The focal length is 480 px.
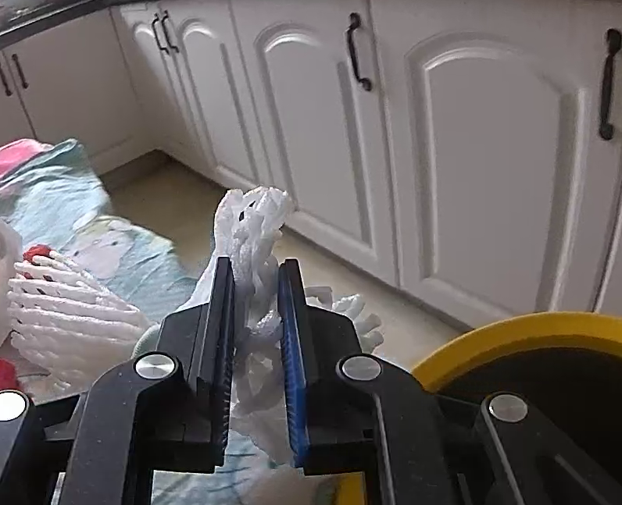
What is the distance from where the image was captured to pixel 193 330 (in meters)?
0.094

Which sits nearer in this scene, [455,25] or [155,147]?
[455,25]

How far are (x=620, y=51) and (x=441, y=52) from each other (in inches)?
10.06

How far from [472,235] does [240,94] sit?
0.642 m

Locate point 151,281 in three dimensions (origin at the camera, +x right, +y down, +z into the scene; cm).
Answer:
(-12.8, 2.6, 37.4)

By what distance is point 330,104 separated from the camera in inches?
32.68

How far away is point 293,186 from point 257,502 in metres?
0.926

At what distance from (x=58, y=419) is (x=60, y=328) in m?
0.072

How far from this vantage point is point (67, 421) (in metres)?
0.072

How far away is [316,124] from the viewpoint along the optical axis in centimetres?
89.7

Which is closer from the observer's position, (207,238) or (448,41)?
(448,41)

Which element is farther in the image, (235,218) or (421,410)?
(235,218)

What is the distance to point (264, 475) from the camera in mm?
237

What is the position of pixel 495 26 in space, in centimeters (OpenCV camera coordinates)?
(22.9, -25.7, 49.9)

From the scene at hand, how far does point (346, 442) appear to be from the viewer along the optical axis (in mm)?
74

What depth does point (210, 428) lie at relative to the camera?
0.073 metres

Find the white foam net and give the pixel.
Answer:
[253,246]

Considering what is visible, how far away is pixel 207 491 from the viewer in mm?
229
